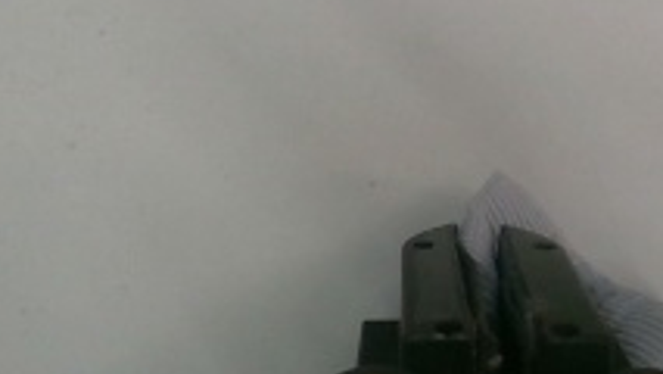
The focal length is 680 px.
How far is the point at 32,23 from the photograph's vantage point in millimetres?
134

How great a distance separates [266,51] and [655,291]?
8.3 cm

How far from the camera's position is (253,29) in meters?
0.134

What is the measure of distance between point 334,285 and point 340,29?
0.051m

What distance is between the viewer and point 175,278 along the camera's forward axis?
114mm

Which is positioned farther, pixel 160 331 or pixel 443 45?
pixel 443 45

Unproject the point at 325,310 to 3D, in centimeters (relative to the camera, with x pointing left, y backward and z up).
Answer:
(0.1, -11.2, -2.0)

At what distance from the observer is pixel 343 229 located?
117mm

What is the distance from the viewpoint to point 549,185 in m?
0.121

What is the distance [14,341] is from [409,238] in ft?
0.213

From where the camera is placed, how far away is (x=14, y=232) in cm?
11.8

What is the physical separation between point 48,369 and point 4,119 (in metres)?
0.045

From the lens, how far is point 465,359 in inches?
2.93

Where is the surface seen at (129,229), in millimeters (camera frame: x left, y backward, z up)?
(33, -118, -7)

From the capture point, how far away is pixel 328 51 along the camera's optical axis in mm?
132

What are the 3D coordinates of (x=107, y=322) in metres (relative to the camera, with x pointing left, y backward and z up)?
(0.035, -0.111, -0.022)

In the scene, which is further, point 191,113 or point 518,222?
point 191,113

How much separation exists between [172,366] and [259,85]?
2.07 inches

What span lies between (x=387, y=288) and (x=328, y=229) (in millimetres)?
15

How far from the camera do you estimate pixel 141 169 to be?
12.2 centimetres
